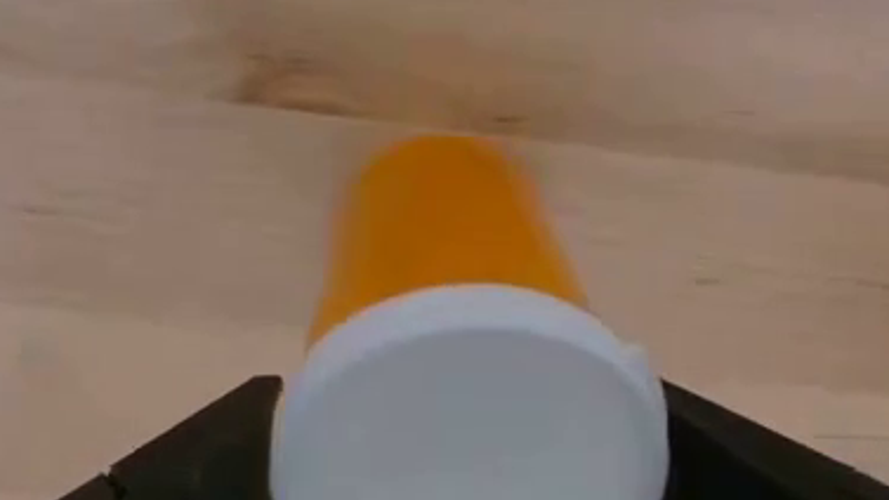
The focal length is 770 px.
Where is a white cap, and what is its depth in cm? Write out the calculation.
Pixel: (470, 446)
Endpoints: (274, 450), (666, 450)
Span in pixels = 666 - 274 = 392 px
Actual span ~ 4.3 cm
Distance = focal length * actual span / span in pixels = 770 * 4.3 / 392 = 8.4 cm
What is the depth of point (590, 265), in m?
0.15
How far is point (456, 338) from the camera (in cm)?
7.8
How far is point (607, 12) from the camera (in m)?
0.12
